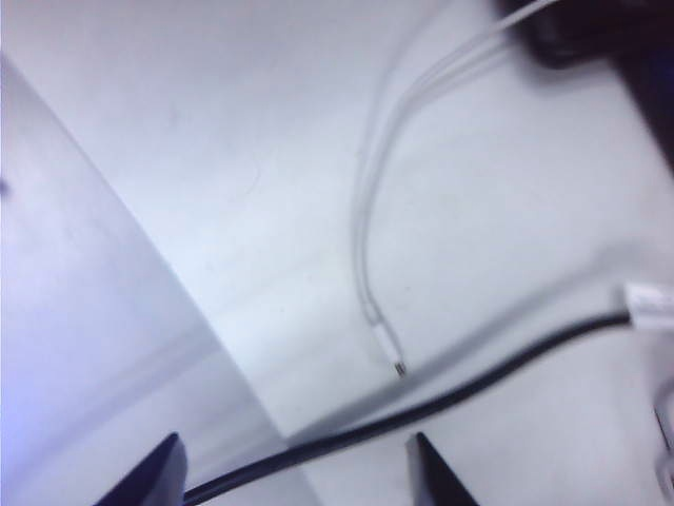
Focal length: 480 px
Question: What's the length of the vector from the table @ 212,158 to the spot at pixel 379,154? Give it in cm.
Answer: 7.3

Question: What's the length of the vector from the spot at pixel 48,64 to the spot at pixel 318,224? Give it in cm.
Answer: 12.3

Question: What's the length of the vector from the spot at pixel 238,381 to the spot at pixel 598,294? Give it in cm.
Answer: 18.3

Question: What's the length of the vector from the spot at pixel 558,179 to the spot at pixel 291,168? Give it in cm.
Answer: 13.3

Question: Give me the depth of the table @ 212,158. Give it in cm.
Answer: 20.0

